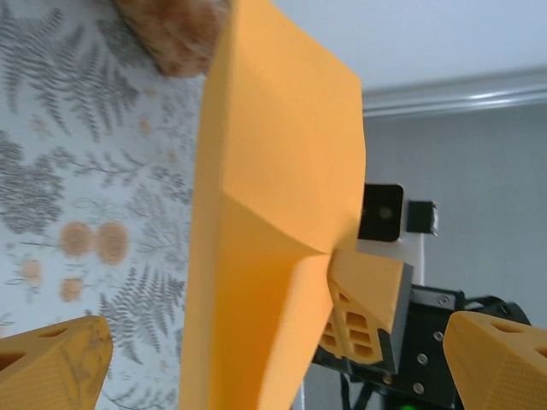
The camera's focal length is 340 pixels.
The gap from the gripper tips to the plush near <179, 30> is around 11.7 inches.
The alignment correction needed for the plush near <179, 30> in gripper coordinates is 3.4 inches to the left and 3.4 inches up.
